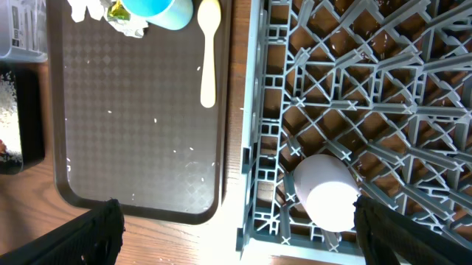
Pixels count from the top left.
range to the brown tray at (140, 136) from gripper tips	0.333 m
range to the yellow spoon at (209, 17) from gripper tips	0.319 m
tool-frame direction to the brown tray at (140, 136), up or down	down
